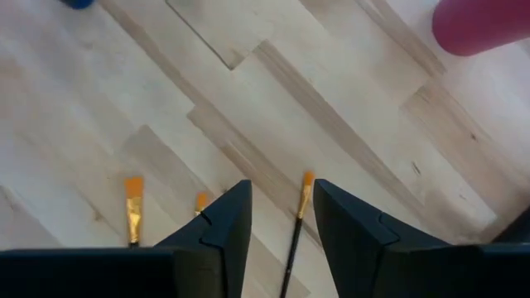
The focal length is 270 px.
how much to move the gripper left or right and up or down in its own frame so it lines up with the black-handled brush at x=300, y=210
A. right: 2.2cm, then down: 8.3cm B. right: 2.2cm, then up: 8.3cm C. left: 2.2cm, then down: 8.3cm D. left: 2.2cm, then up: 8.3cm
A
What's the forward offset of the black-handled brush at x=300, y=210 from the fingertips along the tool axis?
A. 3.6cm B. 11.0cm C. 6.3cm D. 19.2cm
B
